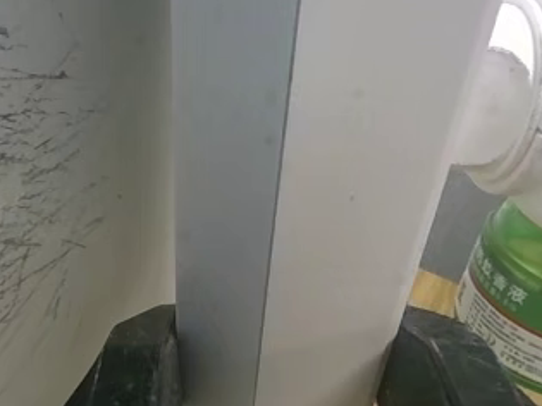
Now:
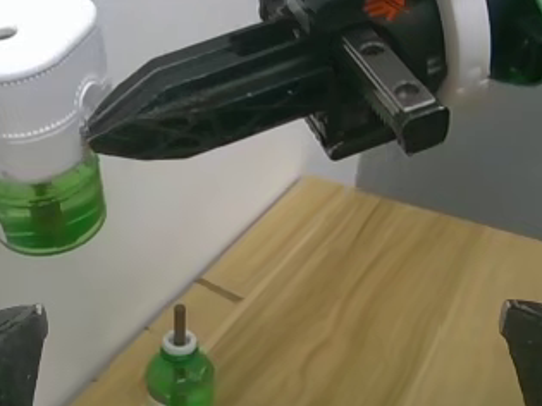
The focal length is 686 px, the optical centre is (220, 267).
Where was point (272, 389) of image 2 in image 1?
out of view
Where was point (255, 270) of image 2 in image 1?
hidden
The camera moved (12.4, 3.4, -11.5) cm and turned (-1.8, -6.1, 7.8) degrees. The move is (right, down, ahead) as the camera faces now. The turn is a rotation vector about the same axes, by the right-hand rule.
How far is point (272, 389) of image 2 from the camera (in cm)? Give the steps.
Match in image 1: out of view, so can't triangulate
Estimated depth ≈ 45.9 cm
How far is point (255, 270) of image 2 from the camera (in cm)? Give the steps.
Match in image 1: hidden, so can't triangulate
Estimated depth ≈ 57.3 cm
